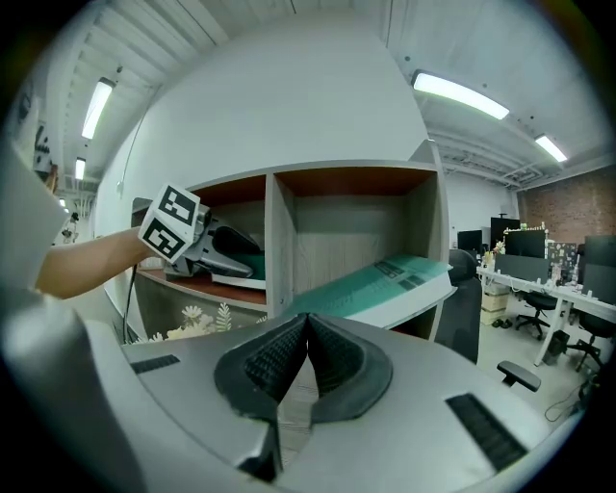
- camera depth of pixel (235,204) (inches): 15
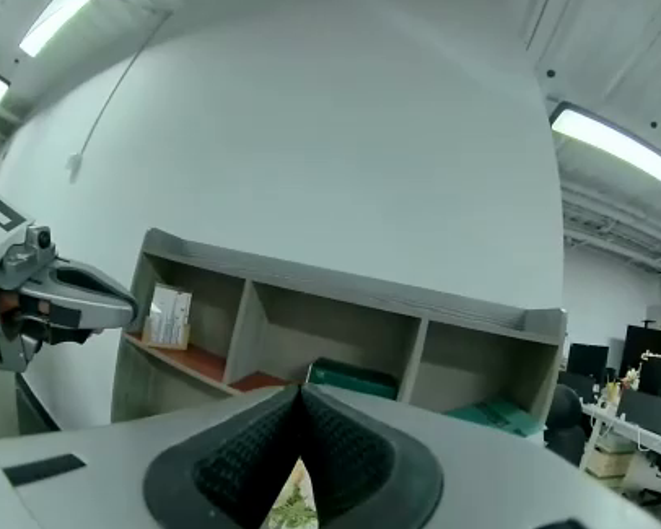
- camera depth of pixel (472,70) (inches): 24
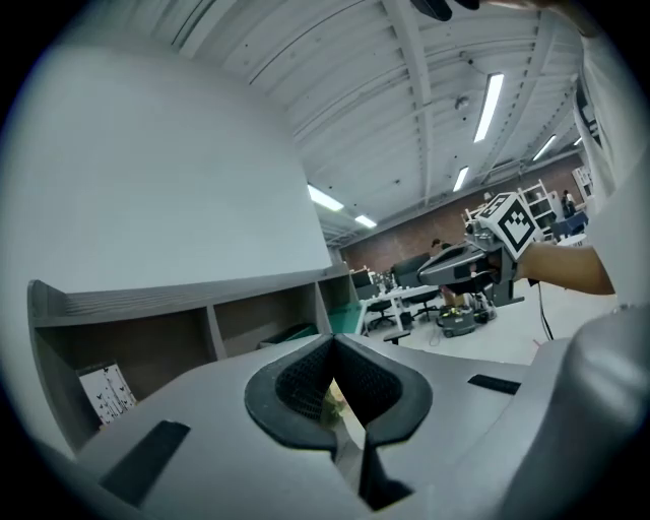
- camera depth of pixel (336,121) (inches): 54
